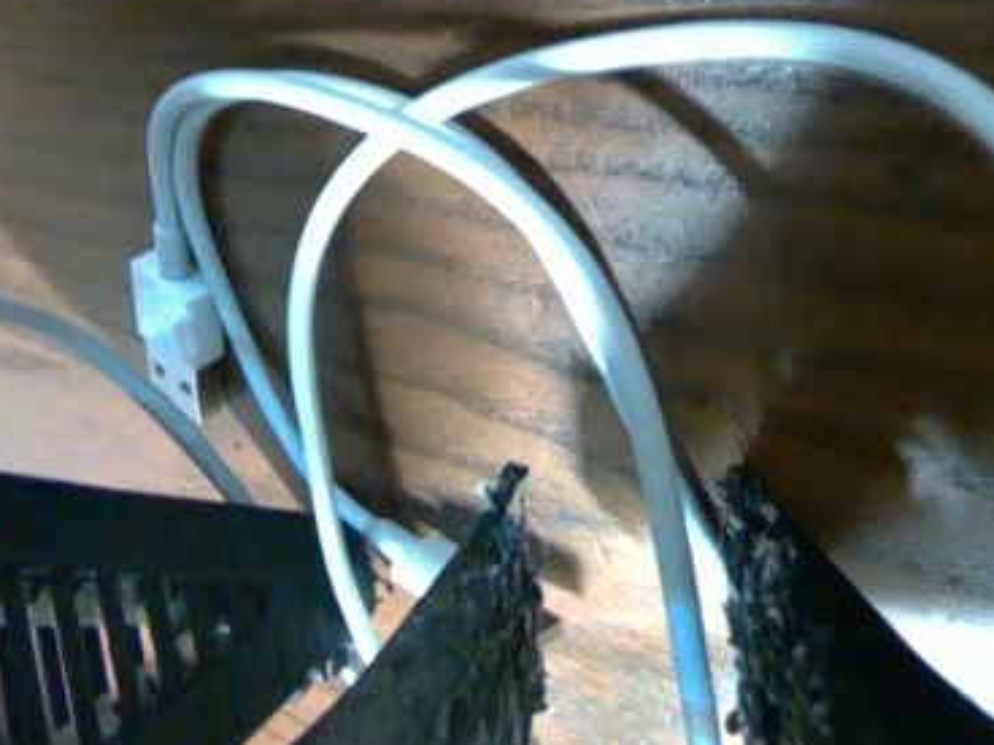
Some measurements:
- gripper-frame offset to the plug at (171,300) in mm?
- left 64mm, then up 14mm, then forward 41mm
